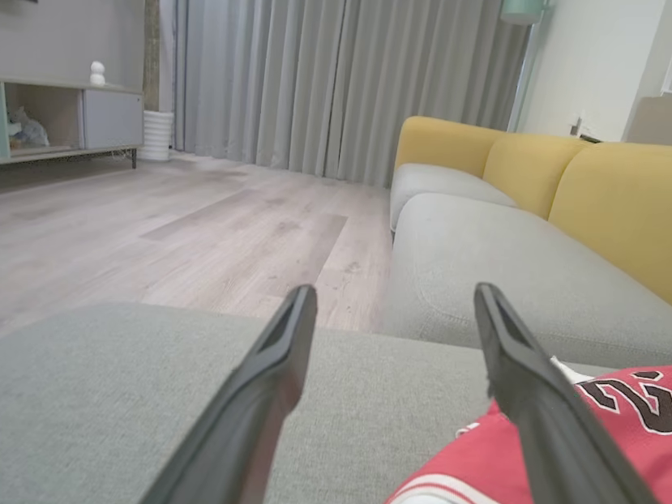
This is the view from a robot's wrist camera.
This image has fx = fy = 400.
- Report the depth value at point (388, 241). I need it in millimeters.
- Roughly 2029 mm
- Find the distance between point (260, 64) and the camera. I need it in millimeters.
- Roughly 3505 mm
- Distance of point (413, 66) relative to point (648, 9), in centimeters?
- Roughly 200.6 cm
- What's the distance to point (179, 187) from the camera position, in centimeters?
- Roughly 250.3 cm
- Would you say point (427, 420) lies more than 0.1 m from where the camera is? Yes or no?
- Yes
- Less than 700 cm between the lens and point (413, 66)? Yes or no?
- Yes
